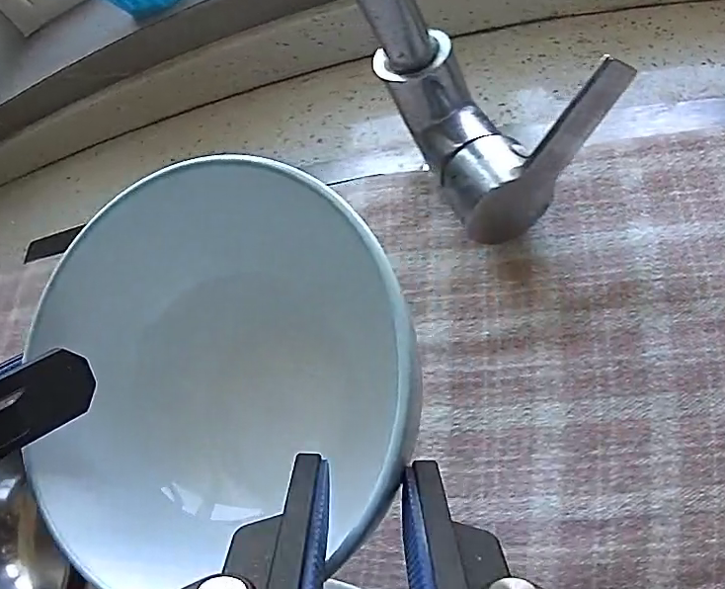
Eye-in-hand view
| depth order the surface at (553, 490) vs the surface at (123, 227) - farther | surface at (553, 490) |
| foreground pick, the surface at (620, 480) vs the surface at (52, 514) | surface at (52, 514) |
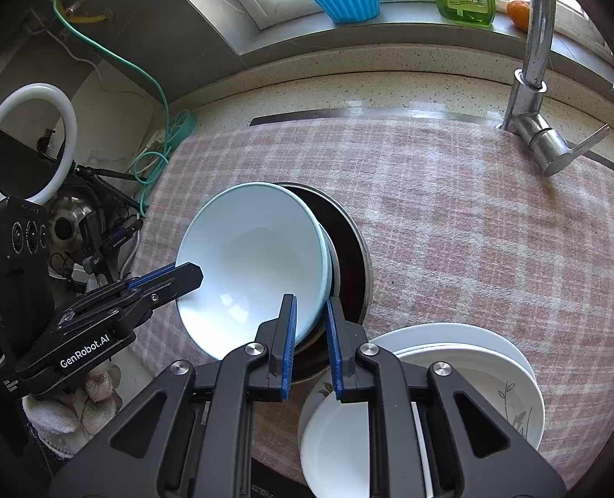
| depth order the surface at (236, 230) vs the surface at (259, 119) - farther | surface at (259, 119) |
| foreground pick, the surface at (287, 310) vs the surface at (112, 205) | surface at (287, 310) |
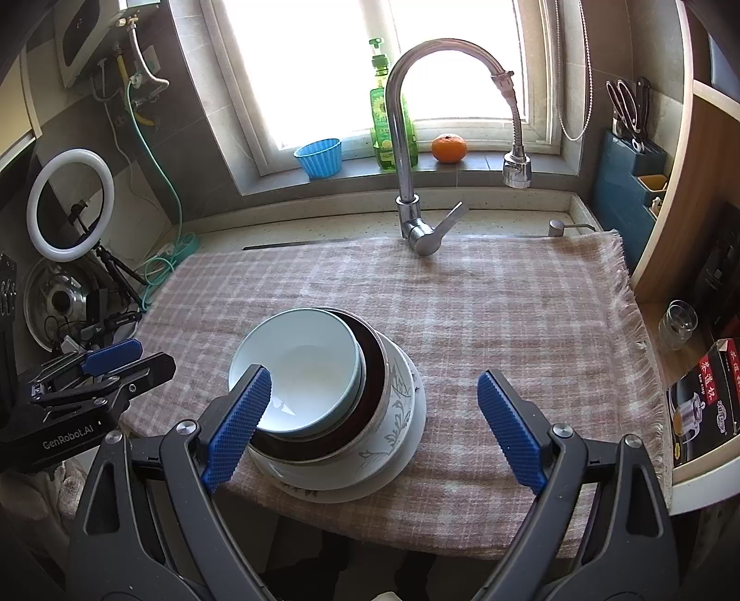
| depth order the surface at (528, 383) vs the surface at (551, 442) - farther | surface at (528, 383) |
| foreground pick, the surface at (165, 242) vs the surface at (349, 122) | surface at (349, 122) |
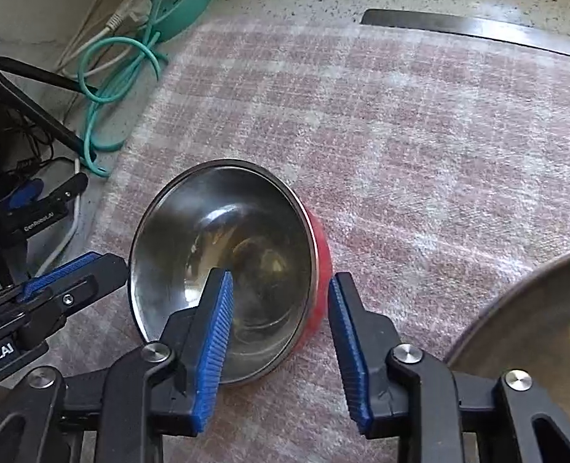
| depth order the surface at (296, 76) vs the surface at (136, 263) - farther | surface at (296, 76) |
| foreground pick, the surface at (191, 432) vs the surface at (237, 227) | surface at (191, 432) |
